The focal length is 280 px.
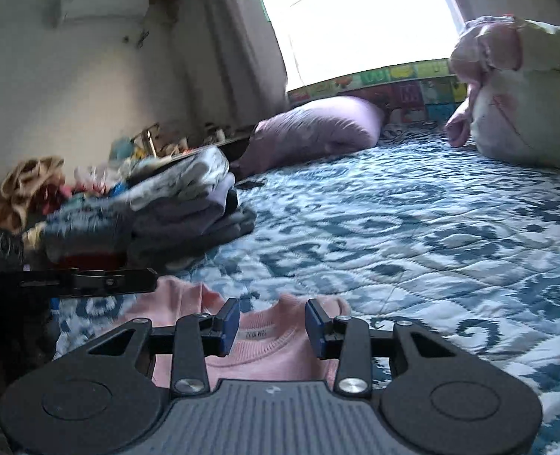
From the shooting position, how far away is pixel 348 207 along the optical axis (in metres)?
0.494

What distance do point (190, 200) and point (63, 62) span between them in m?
1.932

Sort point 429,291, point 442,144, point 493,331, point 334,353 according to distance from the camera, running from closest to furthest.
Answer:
point 334,353, point 493,331, point 429,291, point 442,144

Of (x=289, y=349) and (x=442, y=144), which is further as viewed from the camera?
(x=442, y=144)

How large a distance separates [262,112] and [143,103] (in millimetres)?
918

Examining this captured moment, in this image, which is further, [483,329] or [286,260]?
[286,260]

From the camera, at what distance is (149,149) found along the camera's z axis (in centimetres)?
168.7

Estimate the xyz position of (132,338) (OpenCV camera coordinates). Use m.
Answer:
(-0.044, 0.033, 0.071)

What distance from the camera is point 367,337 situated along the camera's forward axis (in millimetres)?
81

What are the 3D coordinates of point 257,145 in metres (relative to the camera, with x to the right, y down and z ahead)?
(-0.113, -0.408, 1.348)

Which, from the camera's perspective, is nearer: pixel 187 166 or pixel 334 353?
pixel 334 353

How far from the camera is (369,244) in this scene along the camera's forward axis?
1.111 ft

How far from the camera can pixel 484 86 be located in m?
0.532

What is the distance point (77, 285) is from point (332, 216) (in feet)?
1.262

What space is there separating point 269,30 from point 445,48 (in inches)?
43.32

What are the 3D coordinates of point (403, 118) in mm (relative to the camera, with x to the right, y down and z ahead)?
(703, -626, 1396)

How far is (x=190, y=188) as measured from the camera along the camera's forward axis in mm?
449

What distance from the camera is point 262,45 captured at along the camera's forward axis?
1.567 metres

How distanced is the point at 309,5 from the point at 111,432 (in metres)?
1.997

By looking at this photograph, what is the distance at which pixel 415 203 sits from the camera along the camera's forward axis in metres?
0.430

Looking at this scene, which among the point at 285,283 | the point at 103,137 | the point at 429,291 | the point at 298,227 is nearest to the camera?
the point at 429,291

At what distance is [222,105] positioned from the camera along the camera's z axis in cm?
193.4

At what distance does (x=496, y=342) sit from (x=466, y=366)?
0.144m
